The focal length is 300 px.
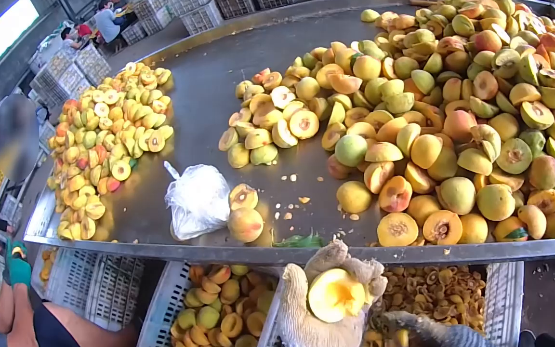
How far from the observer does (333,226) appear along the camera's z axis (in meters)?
0.499

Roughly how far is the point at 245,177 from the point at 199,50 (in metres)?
0.918

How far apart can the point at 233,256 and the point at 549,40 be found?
76.8 centimetres

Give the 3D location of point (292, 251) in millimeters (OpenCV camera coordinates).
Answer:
(21, 119, 444)

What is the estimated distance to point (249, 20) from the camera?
1221 mm

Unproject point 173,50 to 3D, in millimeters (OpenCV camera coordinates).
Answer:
(-569, -637, 1386)

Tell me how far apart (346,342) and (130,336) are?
1.059m

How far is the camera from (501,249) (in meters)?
0.316

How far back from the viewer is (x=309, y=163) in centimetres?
60.2

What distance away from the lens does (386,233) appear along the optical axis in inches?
16.84

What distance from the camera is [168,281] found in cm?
74.6

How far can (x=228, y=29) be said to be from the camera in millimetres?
1267

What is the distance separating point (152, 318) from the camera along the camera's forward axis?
687mm

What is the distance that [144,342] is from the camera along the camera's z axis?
2.142 feet

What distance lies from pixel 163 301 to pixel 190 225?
327 mm

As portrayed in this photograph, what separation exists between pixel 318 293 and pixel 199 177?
389 mm

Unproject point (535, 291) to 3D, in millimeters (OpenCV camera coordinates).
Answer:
(736, 329, 565)
